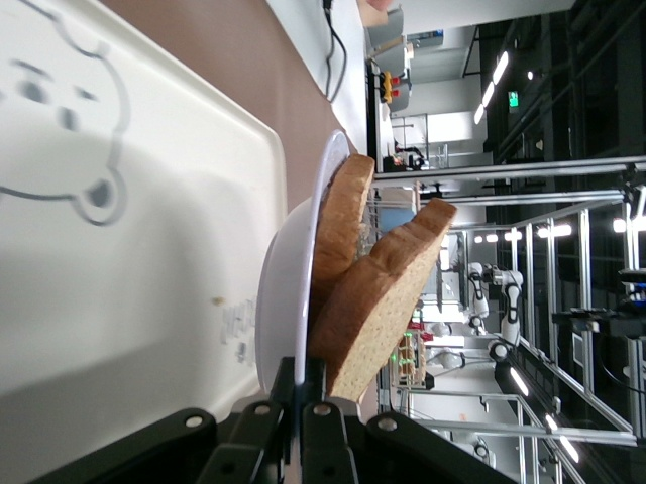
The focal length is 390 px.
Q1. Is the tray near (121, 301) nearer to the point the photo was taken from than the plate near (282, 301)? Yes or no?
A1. no

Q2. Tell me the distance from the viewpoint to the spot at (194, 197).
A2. 11.6 in

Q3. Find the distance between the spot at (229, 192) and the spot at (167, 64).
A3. 4.8 in

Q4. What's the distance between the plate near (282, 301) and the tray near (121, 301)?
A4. 4.4 in

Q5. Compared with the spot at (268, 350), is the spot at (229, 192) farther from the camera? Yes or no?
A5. yes

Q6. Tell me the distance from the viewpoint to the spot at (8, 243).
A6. 6.2 in

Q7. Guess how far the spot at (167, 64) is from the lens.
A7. 10.0 in

